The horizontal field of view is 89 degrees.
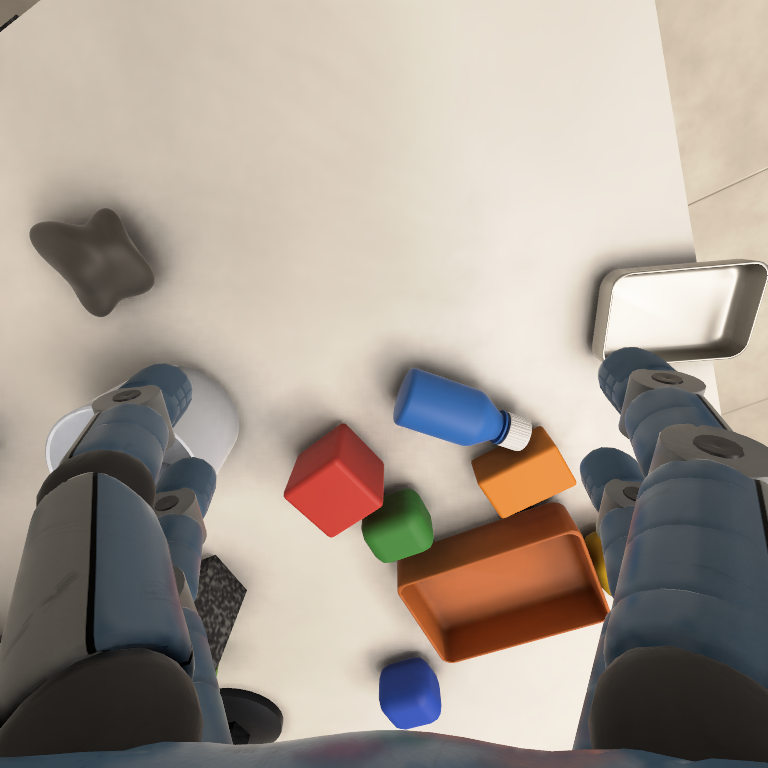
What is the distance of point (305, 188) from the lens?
22.8cm

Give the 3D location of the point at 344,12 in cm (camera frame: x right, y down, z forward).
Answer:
(-2.0, -18.7, 19.6)

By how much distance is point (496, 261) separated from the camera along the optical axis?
0.24 m

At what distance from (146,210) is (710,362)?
14.95 inches

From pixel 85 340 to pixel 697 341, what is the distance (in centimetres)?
41.5

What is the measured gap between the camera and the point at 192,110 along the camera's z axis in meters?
0.21

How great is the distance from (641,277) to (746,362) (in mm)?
1138

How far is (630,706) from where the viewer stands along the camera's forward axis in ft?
0.12

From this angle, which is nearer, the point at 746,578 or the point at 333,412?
the point at 746,578

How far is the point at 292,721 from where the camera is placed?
453mm

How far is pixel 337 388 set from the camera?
280 mm

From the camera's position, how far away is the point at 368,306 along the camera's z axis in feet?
0.84

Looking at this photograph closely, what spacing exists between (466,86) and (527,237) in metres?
0.09

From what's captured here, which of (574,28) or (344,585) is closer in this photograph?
(574,28)

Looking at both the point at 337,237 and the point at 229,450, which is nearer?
the point at 337,237

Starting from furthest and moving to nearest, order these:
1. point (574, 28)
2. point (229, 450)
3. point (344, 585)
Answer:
point (344, 585), point (229, 450), point (574, 28)

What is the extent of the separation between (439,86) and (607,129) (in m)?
0.10

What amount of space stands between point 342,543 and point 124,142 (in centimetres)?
32.1

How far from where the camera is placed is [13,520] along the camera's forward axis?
0.34 metres

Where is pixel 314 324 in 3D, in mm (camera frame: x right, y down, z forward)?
(-47, -40, 261)

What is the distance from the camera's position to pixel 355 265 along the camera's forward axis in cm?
24.5

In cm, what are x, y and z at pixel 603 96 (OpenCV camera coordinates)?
(11.7, -15.4, 20.8)

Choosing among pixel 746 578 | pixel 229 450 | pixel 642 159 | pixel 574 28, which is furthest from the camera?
pixel 229 450
